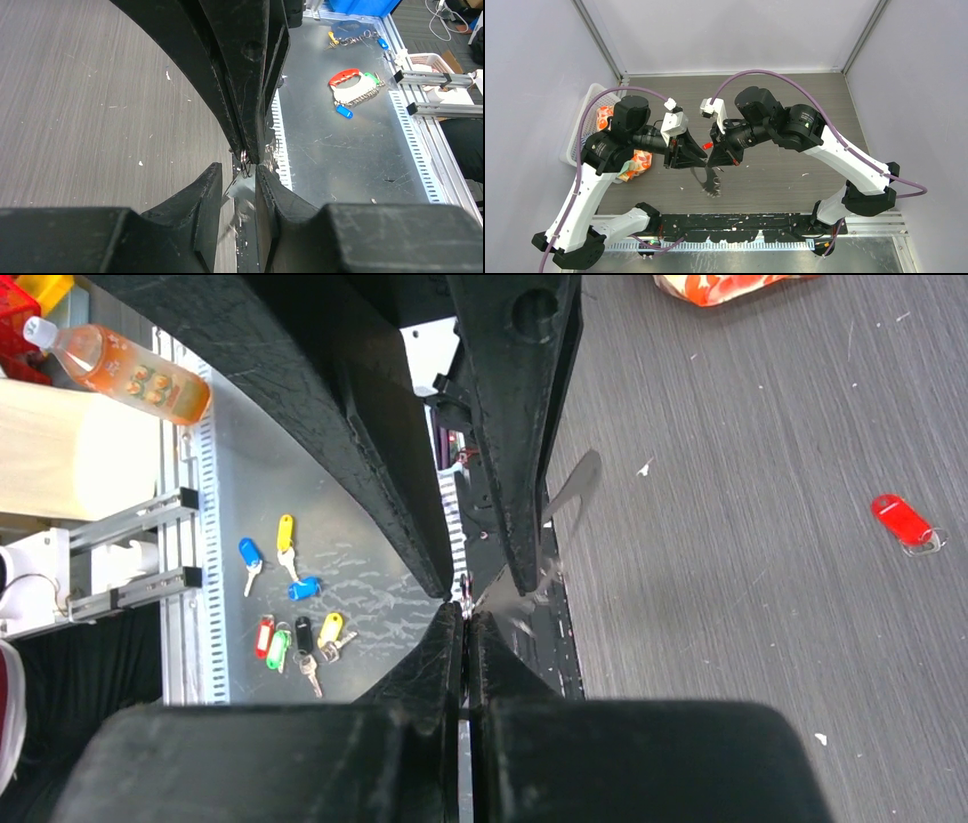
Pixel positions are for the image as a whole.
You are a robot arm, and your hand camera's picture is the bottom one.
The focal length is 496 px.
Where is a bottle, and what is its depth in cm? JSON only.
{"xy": [115, 372], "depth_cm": 60.3}
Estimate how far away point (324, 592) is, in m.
0.611
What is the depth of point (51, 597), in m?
0.736
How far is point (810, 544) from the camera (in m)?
0.431
